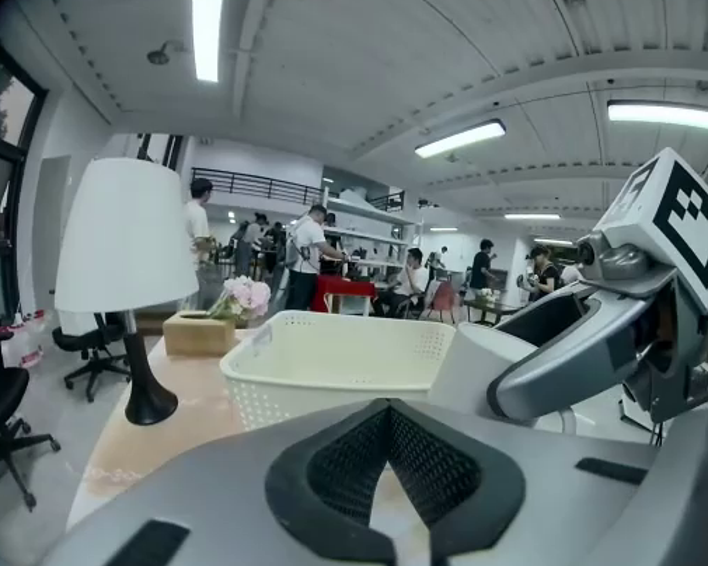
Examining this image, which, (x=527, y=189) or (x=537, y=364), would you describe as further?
(x=527, y=189)

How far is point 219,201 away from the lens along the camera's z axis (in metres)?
4.63

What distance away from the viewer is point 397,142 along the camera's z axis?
274.2 centimetres

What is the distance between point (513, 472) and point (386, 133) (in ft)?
11.02

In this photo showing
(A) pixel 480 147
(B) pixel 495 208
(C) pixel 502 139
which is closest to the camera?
(C) pixel 502 139

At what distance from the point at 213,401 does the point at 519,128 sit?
3.31 m

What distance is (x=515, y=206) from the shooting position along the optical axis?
4.01 meters

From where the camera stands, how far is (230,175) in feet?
14.78

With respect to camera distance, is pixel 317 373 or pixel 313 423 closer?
pixel 313 423

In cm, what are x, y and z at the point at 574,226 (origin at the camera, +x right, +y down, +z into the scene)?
(544.6, -157.0, 360.0)

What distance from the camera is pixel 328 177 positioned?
4.68 m

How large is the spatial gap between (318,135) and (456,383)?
12.121 ft

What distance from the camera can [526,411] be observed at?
0.240 feet

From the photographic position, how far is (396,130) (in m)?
2.46

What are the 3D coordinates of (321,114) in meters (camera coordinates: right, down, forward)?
(-0.477, -2.197, 2.400)

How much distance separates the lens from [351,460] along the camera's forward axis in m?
0.07

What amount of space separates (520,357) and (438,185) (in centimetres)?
465.3

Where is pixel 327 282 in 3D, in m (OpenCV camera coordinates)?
(-0.285, -0.008, 2.267)

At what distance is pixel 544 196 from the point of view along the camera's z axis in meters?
3.09

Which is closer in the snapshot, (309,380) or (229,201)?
(309,380)

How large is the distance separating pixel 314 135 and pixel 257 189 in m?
2.43

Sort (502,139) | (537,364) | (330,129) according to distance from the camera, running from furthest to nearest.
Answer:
1. (330,129)
2. (502,139)
3. (537,364)

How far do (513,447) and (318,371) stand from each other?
1.424 feet
